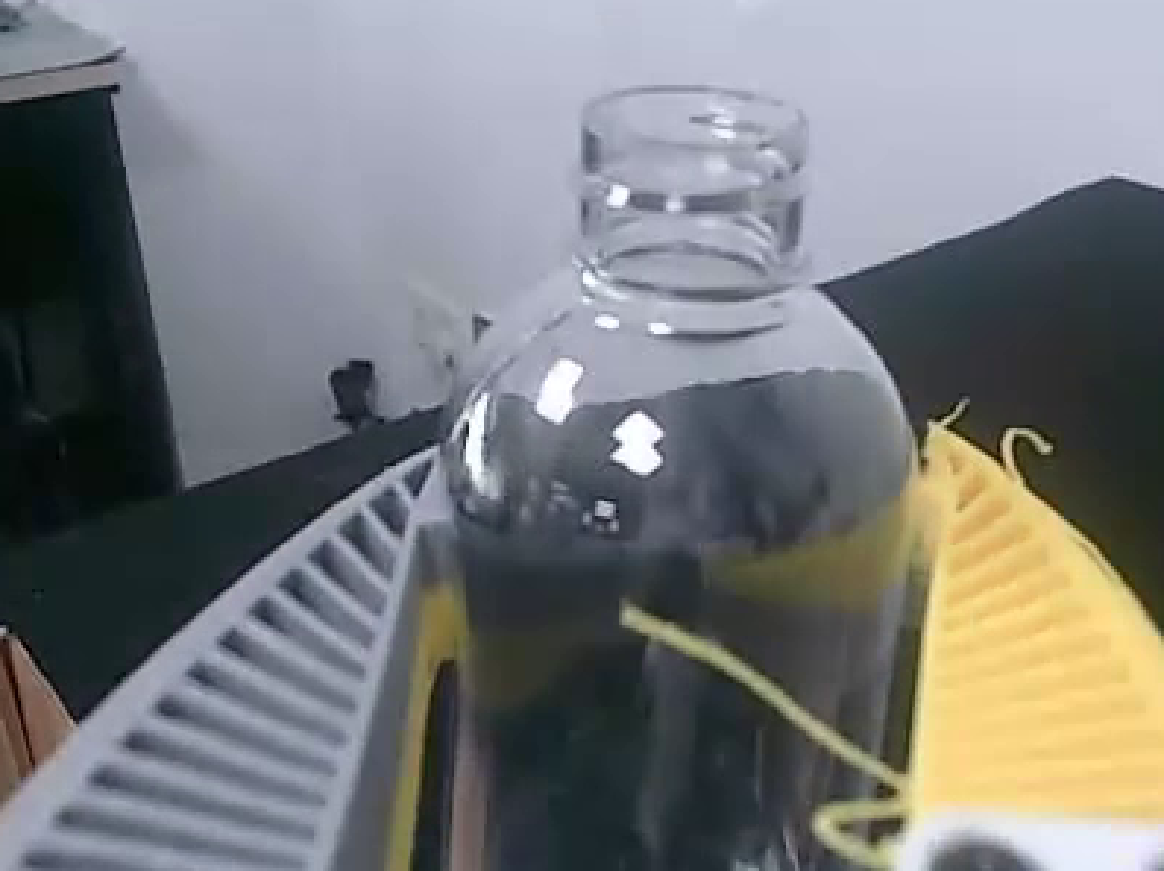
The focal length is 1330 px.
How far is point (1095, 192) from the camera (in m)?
0.84
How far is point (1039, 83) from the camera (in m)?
0.85
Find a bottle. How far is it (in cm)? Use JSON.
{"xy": [678, 438], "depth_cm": 10.8}
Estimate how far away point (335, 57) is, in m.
1.59
